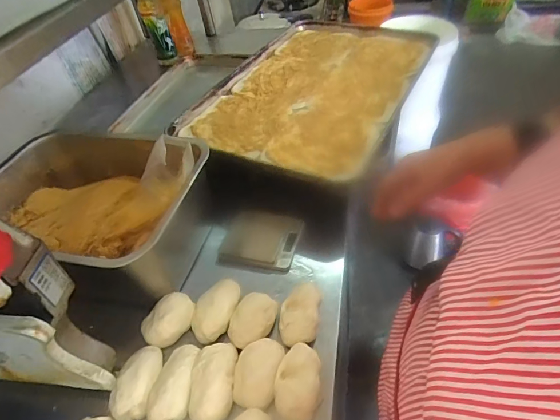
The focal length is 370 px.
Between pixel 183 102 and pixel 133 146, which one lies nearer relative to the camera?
pixel 133 146

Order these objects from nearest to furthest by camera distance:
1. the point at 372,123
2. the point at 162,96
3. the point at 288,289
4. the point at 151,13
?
the point at 288,289 → the point at 372,123 → the point at 162,96 → the point at 151,13

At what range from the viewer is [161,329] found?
0.528 metres

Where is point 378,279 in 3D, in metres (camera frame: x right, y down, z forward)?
(0.395, 0.277, 1.472)

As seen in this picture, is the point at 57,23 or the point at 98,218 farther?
the point at 57,23

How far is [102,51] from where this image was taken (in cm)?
118.8

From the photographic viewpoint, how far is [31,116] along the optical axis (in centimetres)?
102.9

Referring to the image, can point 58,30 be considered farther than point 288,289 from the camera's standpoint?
Yes

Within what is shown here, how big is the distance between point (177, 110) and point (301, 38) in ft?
1.341

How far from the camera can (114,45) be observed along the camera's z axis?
1.288 meters

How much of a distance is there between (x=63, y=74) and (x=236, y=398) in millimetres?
1005

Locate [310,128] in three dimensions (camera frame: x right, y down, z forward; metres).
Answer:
(0.061, -0.160, 0.730)

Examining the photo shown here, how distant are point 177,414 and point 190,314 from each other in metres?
0.132

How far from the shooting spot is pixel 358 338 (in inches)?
52.62

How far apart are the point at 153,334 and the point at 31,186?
0.382 m

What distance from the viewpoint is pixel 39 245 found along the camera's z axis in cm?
36.5

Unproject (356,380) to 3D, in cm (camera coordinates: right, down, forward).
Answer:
(25.5, 56.2, 122.2)

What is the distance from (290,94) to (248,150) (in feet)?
0.732

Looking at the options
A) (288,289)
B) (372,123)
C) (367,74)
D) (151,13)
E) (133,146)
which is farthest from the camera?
(151,13)

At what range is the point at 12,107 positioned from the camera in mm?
976

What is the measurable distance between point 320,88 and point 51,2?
1.720 ft

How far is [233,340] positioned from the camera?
20.14 inches

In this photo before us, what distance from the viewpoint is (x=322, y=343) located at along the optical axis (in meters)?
0.518
